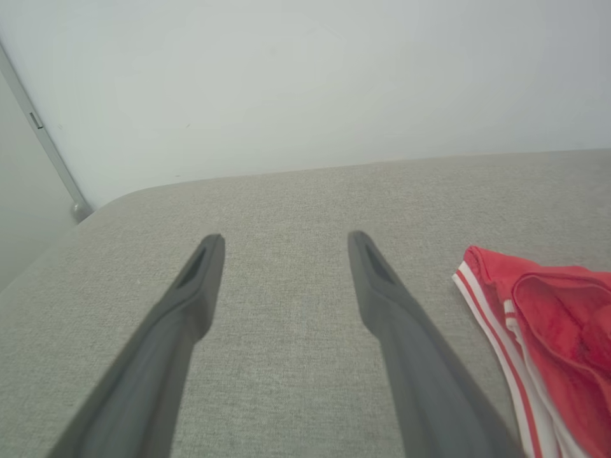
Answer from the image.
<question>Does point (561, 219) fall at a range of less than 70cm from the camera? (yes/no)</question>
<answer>Yes</answer>
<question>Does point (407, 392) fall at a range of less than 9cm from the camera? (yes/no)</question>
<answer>Yes</answer>
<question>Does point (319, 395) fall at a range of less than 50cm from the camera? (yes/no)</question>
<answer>Yes</answer>
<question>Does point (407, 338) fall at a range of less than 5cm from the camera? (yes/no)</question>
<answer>No</answer>
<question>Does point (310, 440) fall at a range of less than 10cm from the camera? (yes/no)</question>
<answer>No</answer>
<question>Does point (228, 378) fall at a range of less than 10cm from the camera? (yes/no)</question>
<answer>No</answer>
